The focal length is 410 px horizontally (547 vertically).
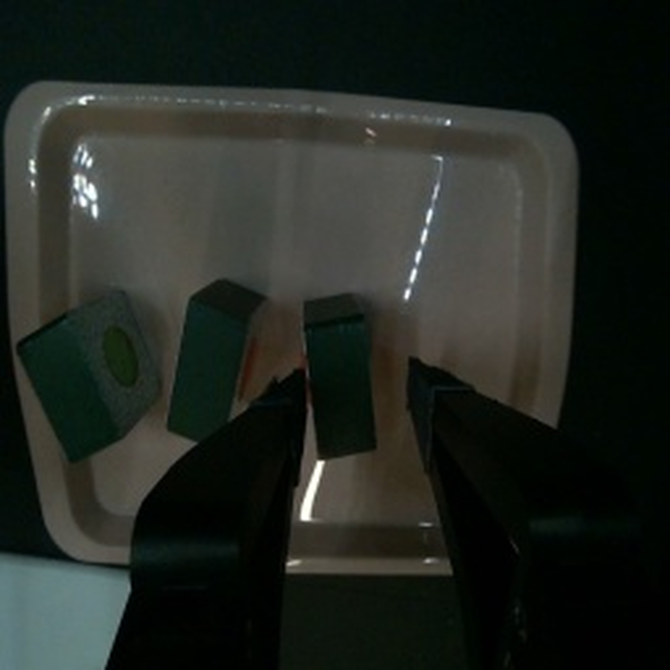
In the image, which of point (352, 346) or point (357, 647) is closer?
point (352, 346)

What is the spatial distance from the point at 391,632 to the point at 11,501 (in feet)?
0.63

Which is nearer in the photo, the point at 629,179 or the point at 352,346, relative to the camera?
the point at 352,346

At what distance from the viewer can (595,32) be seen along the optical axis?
164 mm

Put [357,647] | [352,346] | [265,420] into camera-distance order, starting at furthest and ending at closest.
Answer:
[357,647] > [352,346] > [265,420]

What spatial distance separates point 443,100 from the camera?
169 mm

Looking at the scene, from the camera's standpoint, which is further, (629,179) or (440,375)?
(629,179)

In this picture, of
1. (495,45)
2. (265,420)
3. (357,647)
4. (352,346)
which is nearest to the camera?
(265,420)

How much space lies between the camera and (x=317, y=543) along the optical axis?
7.44 inches

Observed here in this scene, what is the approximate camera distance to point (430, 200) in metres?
0.17

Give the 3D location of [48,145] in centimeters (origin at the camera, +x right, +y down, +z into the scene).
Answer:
(-11.4, -5.6, 16.0)

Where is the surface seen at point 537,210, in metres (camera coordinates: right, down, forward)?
(0.085, -0.040, 0.174)

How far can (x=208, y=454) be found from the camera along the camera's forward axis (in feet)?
0.29

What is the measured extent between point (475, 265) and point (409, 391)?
0.06 m

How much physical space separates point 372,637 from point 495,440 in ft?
0.52

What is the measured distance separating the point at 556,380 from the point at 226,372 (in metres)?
0.14

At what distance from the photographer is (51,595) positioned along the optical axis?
0.638ft

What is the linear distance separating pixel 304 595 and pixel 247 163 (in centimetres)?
15.8

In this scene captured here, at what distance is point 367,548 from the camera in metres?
0.19

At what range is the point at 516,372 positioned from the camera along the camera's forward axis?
0.606 ft

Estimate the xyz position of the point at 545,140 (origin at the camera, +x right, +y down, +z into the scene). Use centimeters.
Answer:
(8.4, -5.9, 16.5)

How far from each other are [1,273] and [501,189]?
8.47 inches

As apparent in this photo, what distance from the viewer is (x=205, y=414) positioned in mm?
139
